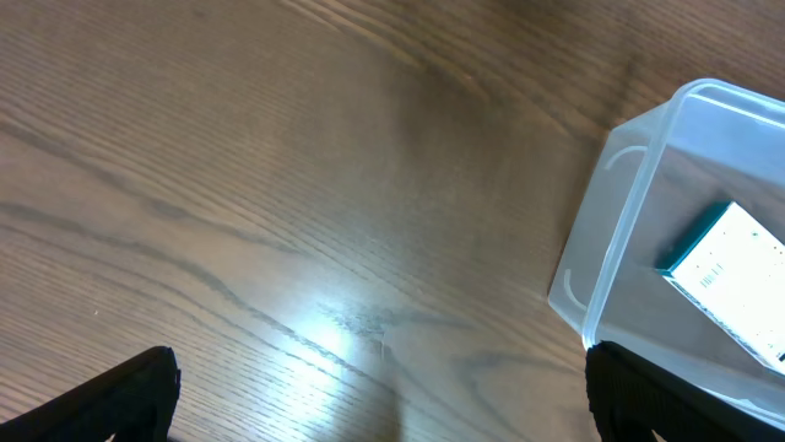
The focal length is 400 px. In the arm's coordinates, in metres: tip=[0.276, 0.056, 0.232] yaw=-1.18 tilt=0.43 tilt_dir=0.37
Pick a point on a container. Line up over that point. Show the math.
Container: at (693, 155)
Where the gripper would land: (391, 254)
Gap right in the picture ≈ 0.253 m
Gap up in the picture ≈ 0.085 m
Picture right, in the arm's axes = (cos(yaw), sin(yaw)) = (cos(-1.18), sin(-1.18)) = (0.381, -0.925)
Picture up, in the arm's axes = (-sin(yaw), cos(yaw)) = (0.925, 0.381)
Move = gap right × picture right + gap up × picture up = 0.253 × (0.381, -0.925) + 0.085 × (0.925, 0.381) = (0.175, -0.202) m
New position = tip + move = (0.276, 0.056) + (0.175, -0.202) = (0.451, -0.146) m
Distance to move = √(0.175² + (-0.202)²) = 0.267 m
Lined up to begin with (within 0.02 m)? 0.267 ≥ 0.02, so no
